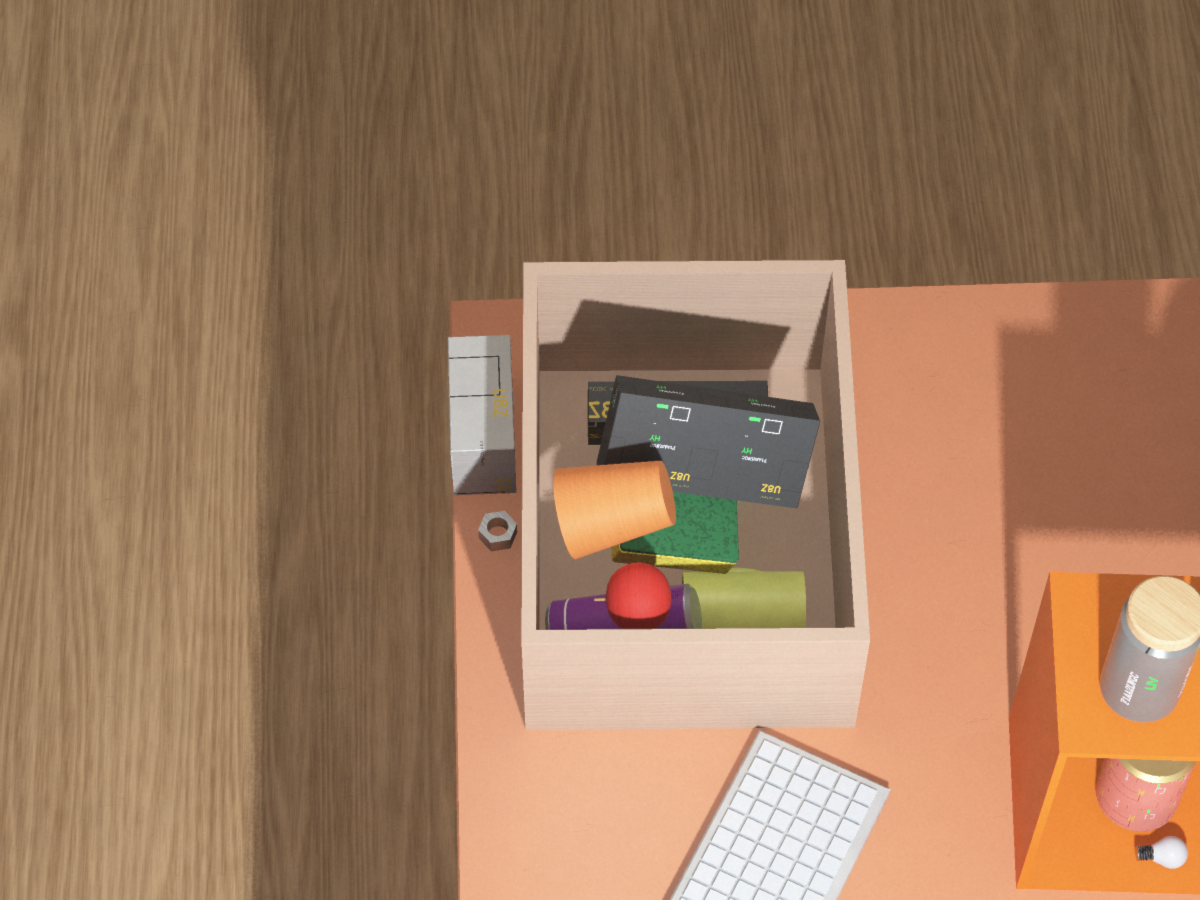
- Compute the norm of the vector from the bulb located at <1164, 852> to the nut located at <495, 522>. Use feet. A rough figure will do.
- 2 ft
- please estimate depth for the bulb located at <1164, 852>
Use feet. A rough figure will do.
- 8 ft
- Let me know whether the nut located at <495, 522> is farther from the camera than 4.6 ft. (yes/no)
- yes
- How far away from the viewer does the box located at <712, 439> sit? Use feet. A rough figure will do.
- 8 ft
